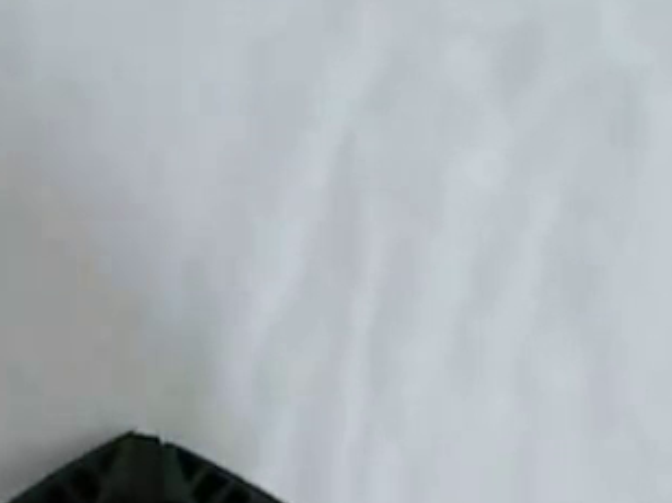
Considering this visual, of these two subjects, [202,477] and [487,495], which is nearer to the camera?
[202,477]

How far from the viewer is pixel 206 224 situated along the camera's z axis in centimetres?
14.4

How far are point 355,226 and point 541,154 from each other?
33 mm

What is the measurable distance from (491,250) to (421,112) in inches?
0.96

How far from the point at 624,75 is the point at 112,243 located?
8.4cm

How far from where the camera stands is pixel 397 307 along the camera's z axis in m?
0.156

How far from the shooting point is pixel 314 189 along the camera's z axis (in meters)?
0.149

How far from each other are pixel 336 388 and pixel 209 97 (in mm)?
48

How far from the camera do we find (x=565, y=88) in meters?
0.163

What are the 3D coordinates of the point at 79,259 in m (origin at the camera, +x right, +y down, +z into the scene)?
(-0.037, 0.001, 0.140)

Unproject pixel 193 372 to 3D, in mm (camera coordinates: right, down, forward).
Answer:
(-21, 18, 145)

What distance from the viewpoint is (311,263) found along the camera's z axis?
0.150m

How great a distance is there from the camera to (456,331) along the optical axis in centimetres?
15.9

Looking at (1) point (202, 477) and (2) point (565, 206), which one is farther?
(2) point (565, 206)

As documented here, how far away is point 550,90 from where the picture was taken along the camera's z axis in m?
0.163

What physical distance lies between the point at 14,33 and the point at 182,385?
0.056 m

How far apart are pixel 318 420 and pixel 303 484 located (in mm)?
10

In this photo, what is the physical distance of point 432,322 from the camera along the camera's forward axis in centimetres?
15.8

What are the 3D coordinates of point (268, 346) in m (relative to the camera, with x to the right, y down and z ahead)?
(-0.010, 0.014, 0.148)

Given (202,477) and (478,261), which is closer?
(202,477)

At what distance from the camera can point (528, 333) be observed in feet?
0.534
